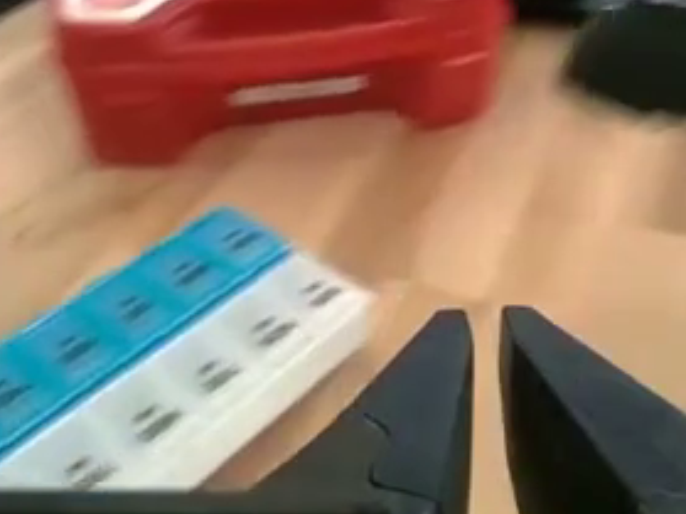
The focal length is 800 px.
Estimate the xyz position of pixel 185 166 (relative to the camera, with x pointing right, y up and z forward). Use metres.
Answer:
(-0.087, 0.052, 0.454)

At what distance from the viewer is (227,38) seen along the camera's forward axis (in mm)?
434

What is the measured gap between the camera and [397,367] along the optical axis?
0.280 ft

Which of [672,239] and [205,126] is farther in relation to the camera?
[205,126]

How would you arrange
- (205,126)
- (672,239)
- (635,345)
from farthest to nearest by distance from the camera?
(205,126) > (672,239) > (635,345)

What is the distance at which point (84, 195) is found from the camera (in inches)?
17.17

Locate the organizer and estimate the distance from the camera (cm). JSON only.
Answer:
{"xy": [72, 399], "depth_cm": 27.9}

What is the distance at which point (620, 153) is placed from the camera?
1.490 ft

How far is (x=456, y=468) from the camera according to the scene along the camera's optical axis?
69 millimetres

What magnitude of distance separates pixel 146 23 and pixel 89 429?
218 millimetres

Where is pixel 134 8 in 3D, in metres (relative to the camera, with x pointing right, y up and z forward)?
(-0.106, 0.128, 0.411)

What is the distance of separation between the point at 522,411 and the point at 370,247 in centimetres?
31.0

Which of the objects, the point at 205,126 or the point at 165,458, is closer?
the point at 165,458

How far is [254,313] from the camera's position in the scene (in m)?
0.307

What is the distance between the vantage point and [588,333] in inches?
13.73

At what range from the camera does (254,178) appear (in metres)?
0.444

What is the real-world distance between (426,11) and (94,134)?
19.2 cm
